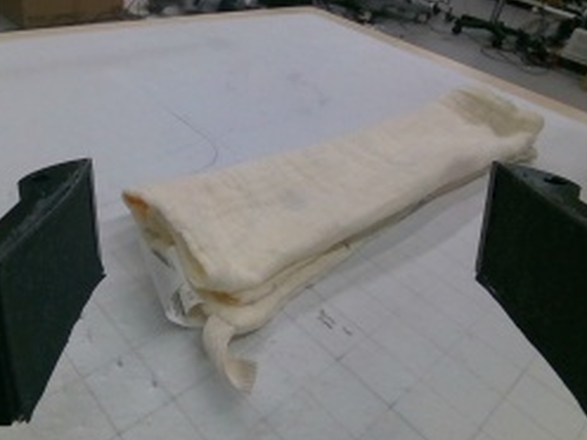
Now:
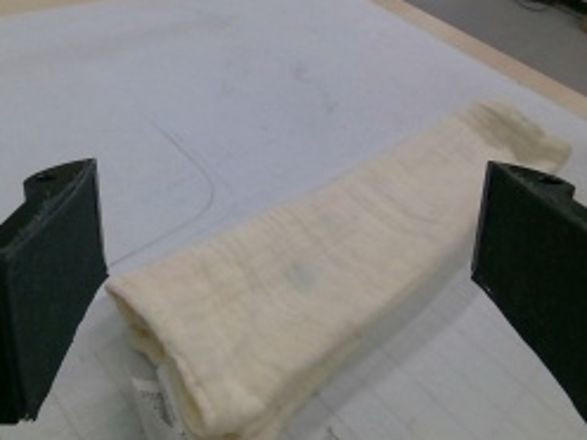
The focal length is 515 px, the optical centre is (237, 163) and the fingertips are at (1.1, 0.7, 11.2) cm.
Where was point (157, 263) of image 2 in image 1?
[168, 181]
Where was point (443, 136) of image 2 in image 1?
[425, 113]
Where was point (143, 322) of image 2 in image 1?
[155, 220]
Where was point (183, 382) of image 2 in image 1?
[188, 249]
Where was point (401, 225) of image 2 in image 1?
[384, 169]
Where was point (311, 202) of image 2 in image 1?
[303, 152]
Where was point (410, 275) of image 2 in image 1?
[391, 196]
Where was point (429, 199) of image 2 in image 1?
[411, 153]
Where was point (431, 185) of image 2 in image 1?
[413, 146]
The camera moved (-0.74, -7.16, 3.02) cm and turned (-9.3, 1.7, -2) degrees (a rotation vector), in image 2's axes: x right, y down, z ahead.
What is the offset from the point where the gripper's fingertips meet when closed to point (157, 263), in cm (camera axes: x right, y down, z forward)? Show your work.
In image 1: (168, 181)
Lens distortion: small
Without the rotation = (168, 181) rotated by (9.3, -1.7, 2) degrees = (153, 94)
Parallax in y = 94 - 263 = -169 px
Pixels from centre = 94 - 163 = -69 px
Depth = (focal length × move down - pixels from centre × move ahead) / parallax = (515 × (-7.16) - (-69) × 3.02) / (-169) = (-3687.4 - (-208.38)) / (-169) = -3479.02 / (-169) = 20.6 cm
Right of the camera = (x - centre x) × depth / focal length = (157 - 237) × 20.6 / 515 = -3.2 cm
Down from the camera = (y - centre y) × depth / focal length = (263 - 163) × 20.6 / 515 = 4.0 cm
Offset = (right, down, depth) - fingertips = (-3.2, 4.0, 20.6) - (1.1, 0.7, 11.2) = (-4.3, 3.3, 9.4) cm
Between the fingers? no
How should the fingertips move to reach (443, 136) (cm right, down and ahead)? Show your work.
In image 1: (425, 113)
Lens distortion: small
Without the rotation = (425, 113) rotated by (9.3, -1.7, 2) degrees = (416, 34)
Parallax in y = 34 - 136 = -102 px
Pixels from centre = 34 - 163 = -129 px
Depth = (focal length × move down - pixels from centre × move ahead) / parallax = (515 × (-7.16) - (-129) × 3.02) / (-102) = (-3687.4 - (-389.58)) / (-102) = -3297.82 / (-102) = 32.3 cm
Right of the camera = (x - centre x) × depth / focal length = (443 - 237) × 32.3 / 515 = 12.9 cm
Down from the camera = (y - centre y) × depth / focal length = (136 - 163) × 32.3 / 515 = -1.7 cm
Offset = (right, down, depth) - fingertips = (12.9, -1.7, 32.3) - (1.1, 0.7, 11.2) = (11.8, -2.4, 21.1) cm
Between the fingers? no
